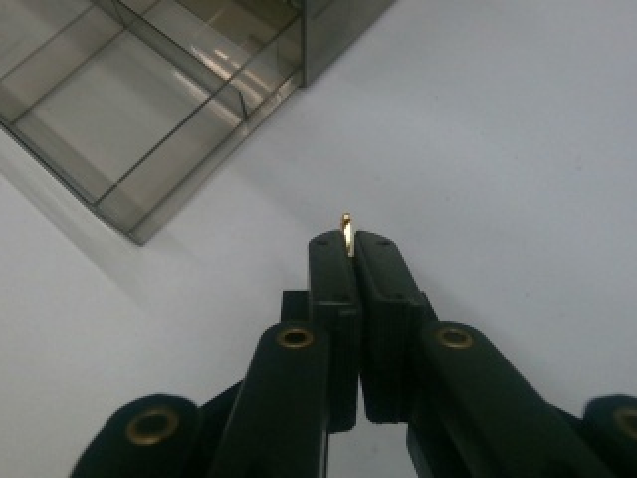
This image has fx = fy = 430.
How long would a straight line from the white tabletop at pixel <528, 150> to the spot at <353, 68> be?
8.0cm

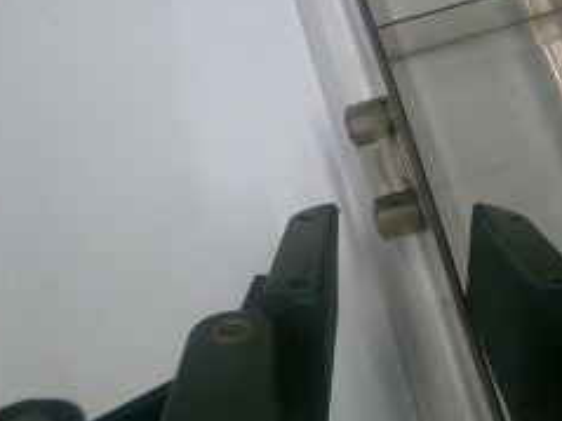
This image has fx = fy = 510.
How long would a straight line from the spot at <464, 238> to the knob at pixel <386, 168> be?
2.9cm

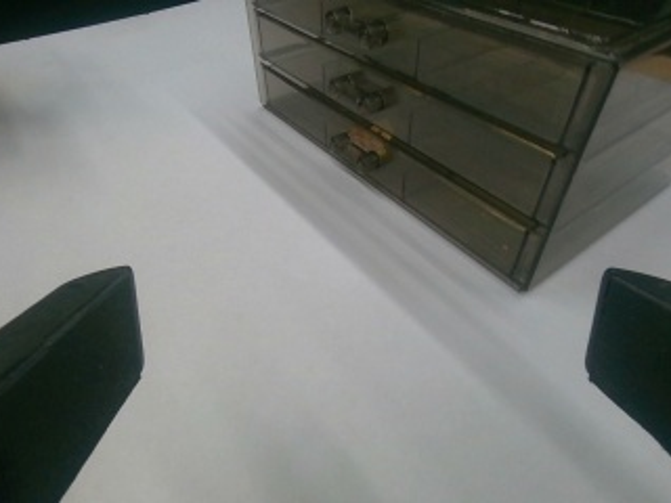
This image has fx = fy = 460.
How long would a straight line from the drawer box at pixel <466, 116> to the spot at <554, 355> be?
10.2cm

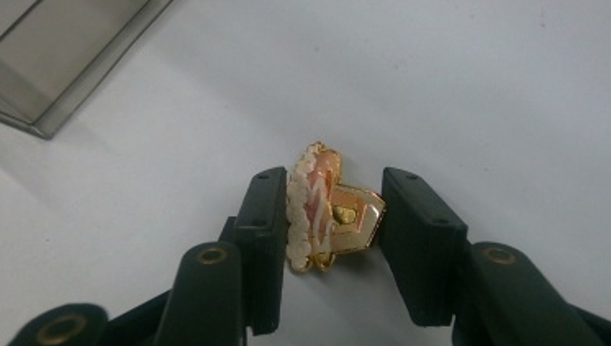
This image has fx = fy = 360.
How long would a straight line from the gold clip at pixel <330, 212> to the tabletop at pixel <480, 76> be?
7.2cm

